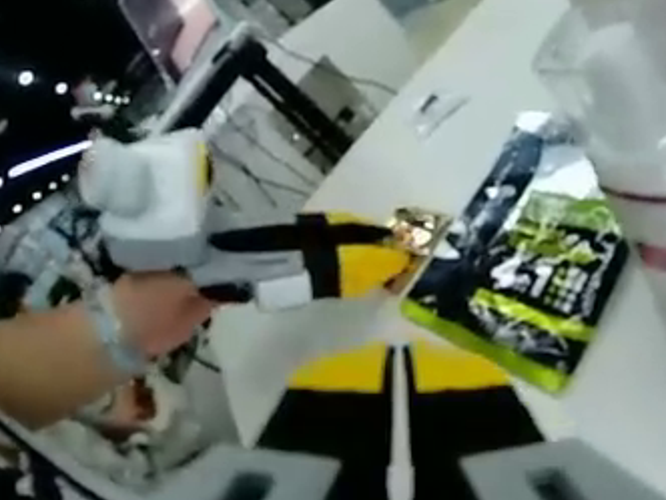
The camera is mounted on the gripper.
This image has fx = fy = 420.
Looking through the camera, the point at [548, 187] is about 21.3 cm away.
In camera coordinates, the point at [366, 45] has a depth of 193.0 cm.
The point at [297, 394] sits 9.5 cm from the camera.
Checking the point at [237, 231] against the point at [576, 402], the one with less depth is the point at [576, 402].
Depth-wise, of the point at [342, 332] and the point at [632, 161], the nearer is the point at [632, 161].
